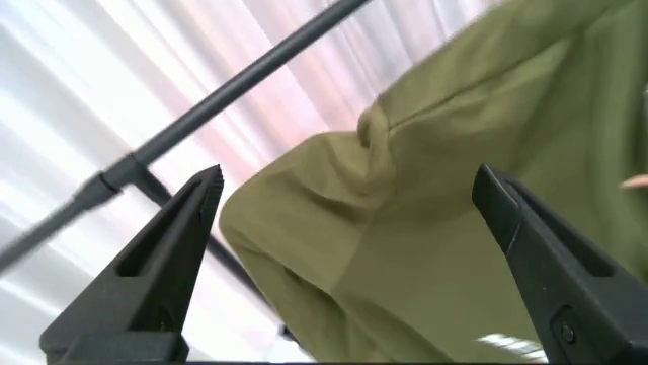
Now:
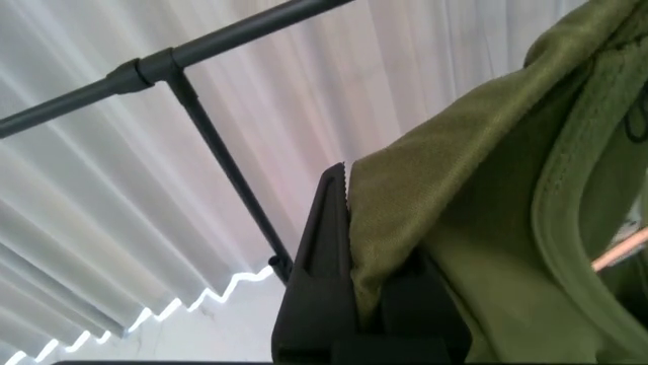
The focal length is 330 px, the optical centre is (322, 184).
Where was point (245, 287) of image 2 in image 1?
out of view
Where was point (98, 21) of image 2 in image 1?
[40, 162]
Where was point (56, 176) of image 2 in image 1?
[19, 338]
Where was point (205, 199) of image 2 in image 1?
[191, 303]
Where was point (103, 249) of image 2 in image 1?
out of view
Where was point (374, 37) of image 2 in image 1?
[304, 99]
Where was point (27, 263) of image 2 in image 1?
out of view
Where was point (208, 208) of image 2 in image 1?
[197, 312]
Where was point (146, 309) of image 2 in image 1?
out of view
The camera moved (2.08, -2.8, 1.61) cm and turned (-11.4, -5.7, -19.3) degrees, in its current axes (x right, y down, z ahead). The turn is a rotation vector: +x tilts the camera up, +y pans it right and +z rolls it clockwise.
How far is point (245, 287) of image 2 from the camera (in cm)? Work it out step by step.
Match in image 1: out of view, so can't triangulate
Depth: about 152.3 cm
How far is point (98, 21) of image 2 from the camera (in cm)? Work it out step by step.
Match in image 1: (40, 162)
Lens distortion: small
Corrected for the turn = (40, 162) rotated by (11.4, 5.7, 19.3) degrees = (110, 13)
Disparity in x = 110 - 98 = 12 px
Pixels from centre = 110 - 322 = -212 px
Depth = (focal length * move right - pixels from centre * move ahead) / disparity = (330 * 2.08 - (-212) * 1.61) / 12 = (686.4 - (-341.32)) / 12 = 1027.72 / 12 = 85.6 cm
